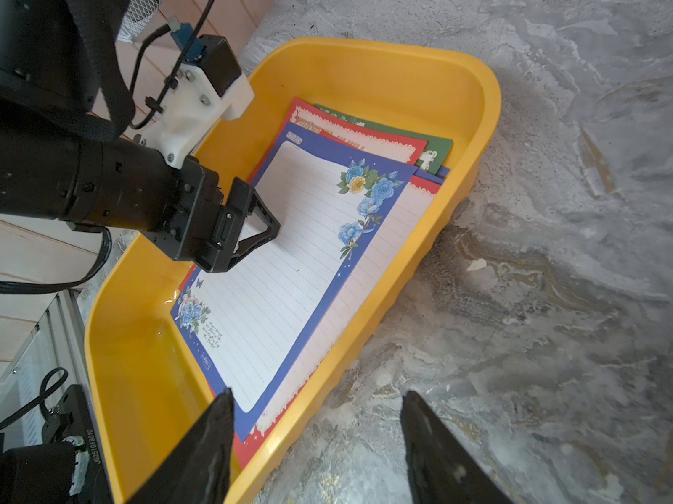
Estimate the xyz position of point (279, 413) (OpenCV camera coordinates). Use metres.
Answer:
(-0.046, 0.118, 0.219)

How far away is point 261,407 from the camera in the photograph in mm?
226

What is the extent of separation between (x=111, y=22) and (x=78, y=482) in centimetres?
38.0

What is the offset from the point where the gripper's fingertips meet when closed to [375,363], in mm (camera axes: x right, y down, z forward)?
(33, 26, 112)

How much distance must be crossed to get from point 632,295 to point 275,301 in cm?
23.8

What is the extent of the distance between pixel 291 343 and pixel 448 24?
0.33 meters

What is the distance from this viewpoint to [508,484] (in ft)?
0.52

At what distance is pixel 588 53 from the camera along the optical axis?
220mm

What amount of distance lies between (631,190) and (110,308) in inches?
16.90

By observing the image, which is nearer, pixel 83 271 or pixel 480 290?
pixel 480 290

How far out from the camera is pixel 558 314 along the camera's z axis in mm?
175

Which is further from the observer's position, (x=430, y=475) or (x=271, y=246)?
(x=271, y=246)

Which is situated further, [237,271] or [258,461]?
[237,271]

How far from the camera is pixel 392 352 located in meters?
0.20

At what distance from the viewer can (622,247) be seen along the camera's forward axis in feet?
0.57

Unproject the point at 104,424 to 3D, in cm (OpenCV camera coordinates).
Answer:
(-17.8, 12.3, 20.6)

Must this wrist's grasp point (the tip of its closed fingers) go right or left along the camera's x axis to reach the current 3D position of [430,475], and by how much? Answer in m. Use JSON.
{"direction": "right", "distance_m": 0.029}

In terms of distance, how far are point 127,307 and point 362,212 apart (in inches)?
10.35

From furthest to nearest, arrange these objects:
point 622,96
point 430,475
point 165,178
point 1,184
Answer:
point 622,96, point 165,178, point 1,184, point 430,475

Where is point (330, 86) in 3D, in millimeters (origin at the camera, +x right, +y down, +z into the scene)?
(-8, -160, 291)

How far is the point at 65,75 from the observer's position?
0.12m

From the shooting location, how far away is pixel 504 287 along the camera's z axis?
19.1cm

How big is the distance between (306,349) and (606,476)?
17.7 centimetres

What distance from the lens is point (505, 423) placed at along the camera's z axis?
0.550 ft

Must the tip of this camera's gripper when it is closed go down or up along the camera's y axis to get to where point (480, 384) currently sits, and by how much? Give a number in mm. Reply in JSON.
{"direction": "down", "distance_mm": 26}

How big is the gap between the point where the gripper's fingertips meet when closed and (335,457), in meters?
0.13

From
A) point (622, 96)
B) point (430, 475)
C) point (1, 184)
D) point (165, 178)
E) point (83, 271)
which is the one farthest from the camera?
point (83, 271)
